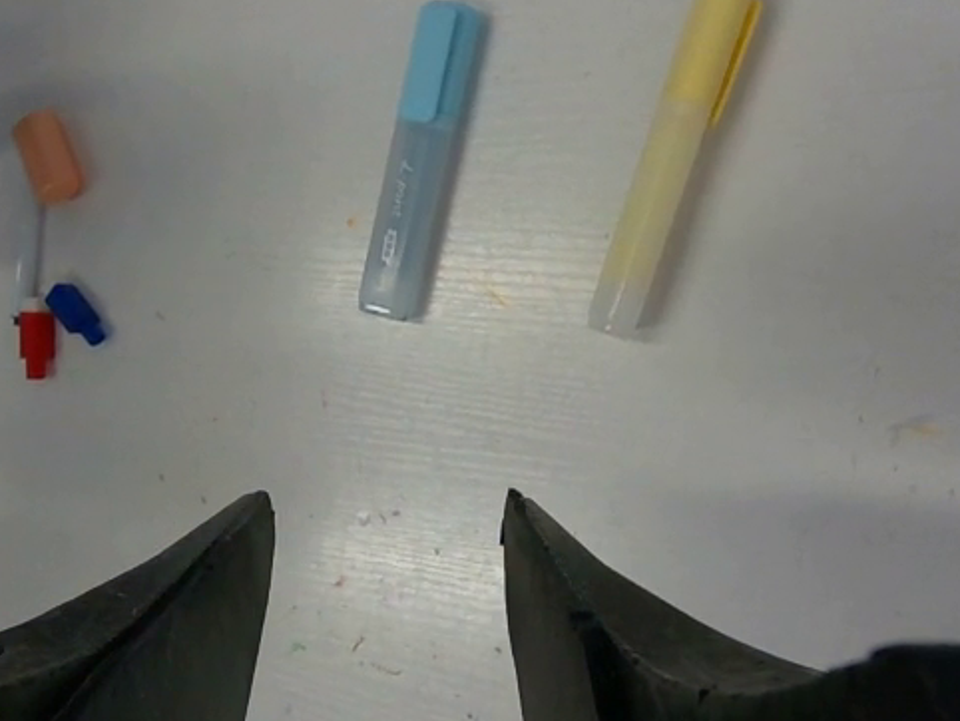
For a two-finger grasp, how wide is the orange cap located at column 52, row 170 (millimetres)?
~24 millimetres
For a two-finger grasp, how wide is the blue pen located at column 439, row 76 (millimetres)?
~24 millimetres
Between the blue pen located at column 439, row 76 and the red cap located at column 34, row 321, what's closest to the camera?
the blue pen
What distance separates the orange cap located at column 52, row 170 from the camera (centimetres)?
~36.5 centimetres
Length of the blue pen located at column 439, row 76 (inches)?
~4.5 inches
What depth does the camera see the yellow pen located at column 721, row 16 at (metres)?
~0.240 metres
